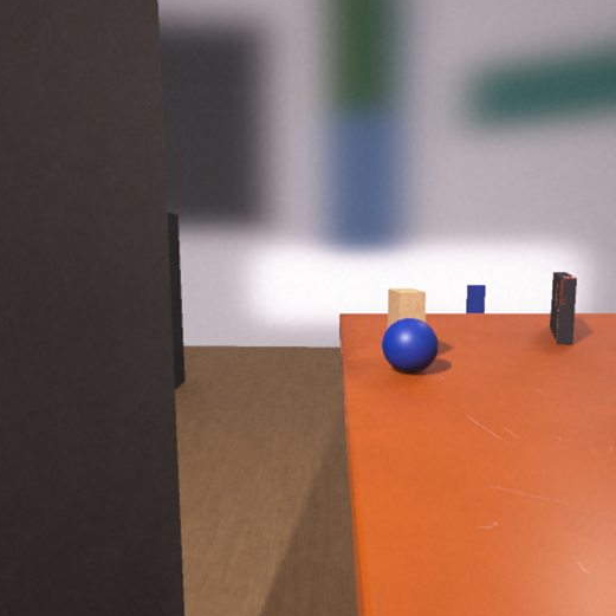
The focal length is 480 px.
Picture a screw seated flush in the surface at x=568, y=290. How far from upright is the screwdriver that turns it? 90 degrees
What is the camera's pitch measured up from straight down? 83 degrees
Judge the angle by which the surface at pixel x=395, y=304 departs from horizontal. 90 degrees
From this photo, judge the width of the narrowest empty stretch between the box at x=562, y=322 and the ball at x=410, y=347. 6.9 inches
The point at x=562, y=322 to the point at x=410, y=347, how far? 8.4 inches
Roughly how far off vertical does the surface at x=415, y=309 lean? 0 degrees
